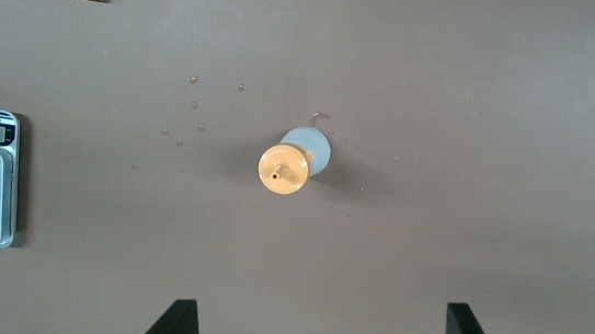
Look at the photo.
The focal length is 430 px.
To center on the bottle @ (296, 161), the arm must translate left.
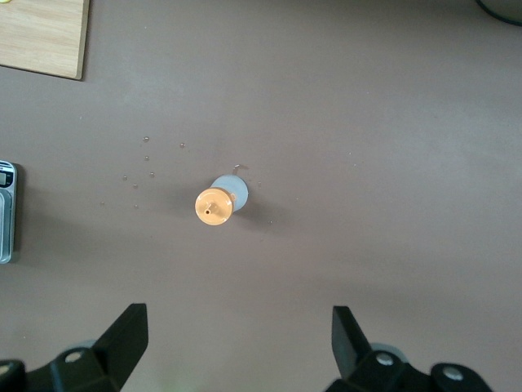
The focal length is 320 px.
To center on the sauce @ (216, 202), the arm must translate left.
